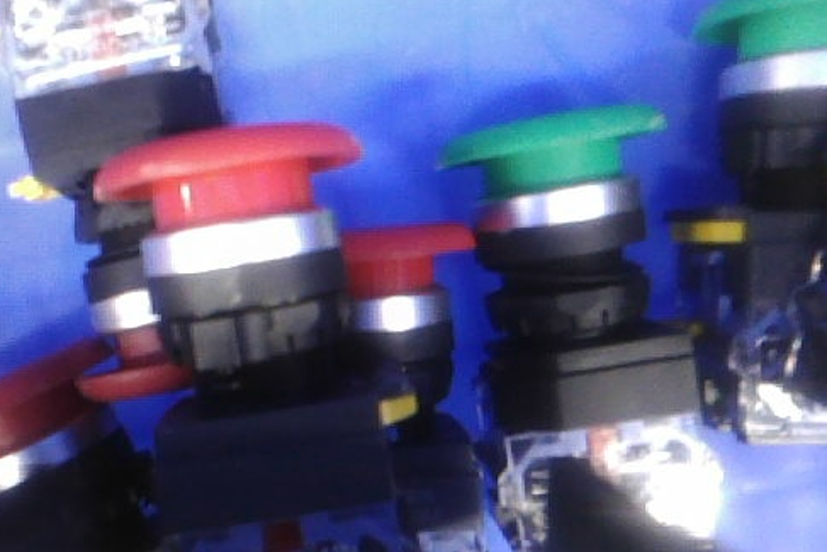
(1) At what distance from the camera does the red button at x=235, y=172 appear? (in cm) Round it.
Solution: 11 centimeters.
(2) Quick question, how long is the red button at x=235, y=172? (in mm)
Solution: 38 millimeters.
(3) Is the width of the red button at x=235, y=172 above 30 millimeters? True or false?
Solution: False.
